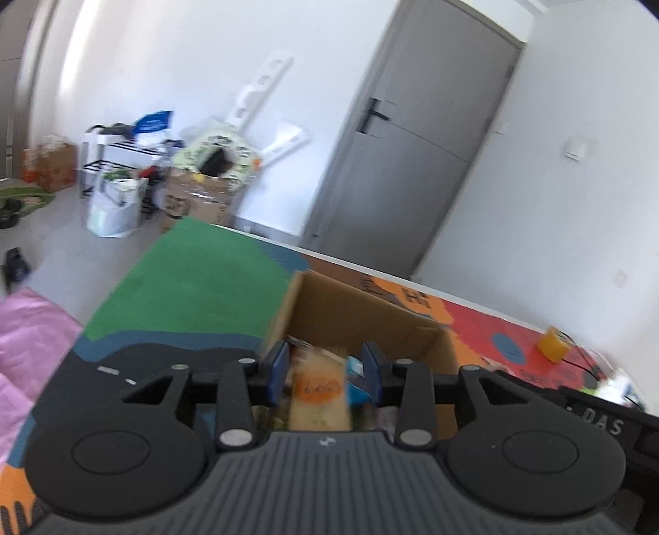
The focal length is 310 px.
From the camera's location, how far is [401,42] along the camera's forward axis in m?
1.353

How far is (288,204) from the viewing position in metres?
1.868

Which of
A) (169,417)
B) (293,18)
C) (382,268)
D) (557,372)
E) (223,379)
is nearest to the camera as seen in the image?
(169,417)

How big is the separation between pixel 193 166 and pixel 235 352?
141.4 cm

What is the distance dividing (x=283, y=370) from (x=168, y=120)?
1.948 meters

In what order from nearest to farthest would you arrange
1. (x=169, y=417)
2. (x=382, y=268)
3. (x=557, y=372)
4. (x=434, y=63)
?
1. (x=169, y=417)
2. (x=557, y=372)
3. (x=434, y=63)
4. (x=382, y=268)

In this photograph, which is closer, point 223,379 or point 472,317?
point 223,379

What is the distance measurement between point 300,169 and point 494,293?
1.273 metres

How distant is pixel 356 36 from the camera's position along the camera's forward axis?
4.396 feet

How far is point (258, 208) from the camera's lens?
1.875m

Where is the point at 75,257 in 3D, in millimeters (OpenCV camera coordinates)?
(-1267, -93, 1173)

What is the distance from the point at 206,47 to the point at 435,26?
4.405ft

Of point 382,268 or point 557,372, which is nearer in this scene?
point 557,372

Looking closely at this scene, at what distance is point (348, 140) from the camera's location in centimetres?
167.2

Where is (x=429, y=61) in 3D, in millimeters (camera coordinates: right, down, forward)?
(609, -1259, 1412)

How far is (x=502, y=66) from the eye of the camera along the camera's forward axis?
137.8 cm

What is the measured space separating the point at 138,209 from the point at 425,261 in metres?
1.847

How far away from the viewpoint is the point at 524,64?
1273 mm

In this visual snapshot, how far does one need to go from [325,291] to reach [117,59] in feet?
7.203

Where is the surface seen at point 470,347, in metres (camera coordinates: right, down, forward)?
(0.238, 0.119, 0.460)

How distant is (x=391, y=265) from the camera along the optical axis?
2122 mm

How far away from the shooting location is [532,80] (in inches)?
47.30

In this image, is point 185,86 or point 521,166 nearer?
point 521,166
